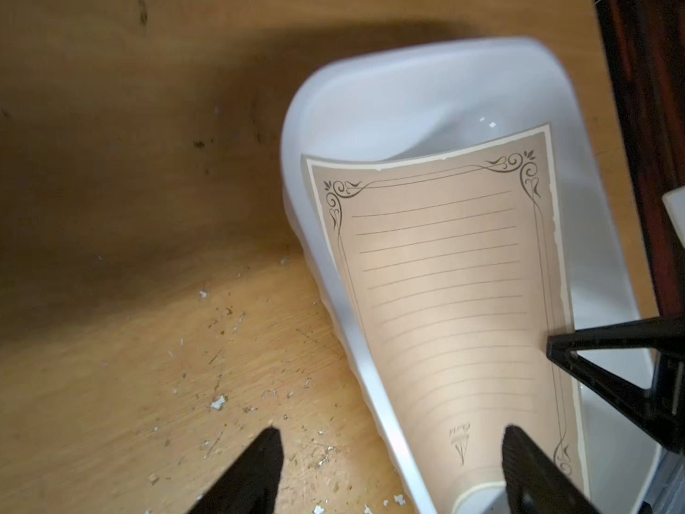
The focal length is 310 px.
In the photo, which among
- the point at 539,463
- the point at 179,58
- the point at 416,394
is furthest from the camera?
the point at 416,394

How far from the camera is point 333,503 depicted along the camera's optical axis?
196mm

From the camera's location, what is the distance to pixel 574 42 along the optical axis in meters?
0.352

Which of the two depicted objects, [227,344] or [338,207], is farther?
[338,207]

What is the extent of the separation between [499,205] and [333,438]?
0.187 m

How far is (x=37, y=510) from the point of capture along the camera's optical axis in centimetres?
15.0

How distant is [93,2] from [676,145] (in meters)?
0.596

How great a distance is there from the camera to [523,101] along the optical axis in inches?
8.85

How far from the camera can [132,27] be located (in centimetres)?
18.0

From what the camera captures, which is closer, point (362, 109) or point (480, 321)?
point (362, 109)

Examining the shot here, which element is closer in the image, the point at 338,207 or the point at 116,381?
the point at 116,381

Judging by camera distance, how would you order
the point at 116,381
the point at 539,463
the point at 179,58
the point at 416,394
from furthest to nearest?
the point at 416,394 → the point at 179,58 → the point at 116,381 → the point at 539,463

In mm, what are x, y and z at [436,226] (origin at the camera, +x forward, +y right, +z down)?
(223, 70, -21)

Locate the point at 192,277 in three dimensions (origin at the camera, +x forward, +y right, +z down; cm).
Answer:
(18.0, -7.9, 1.1)

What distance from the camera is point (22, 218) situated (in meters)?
0.158

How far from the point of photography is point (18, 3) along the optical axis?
6.48 inches

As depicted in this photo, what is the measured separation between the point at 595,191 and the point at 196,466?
31.5 centimetres

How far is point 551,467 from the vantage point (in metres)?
0.072

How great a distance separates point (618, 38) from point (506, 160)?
397 millimetres

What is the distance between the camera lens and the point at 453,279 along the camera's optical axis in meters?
0.225

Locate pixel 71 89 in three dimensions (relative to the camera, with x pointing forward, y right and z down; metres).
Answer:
(0.168, -0.126, -0.074)

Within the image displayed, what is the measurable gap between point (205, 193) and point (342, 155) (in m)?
0.083
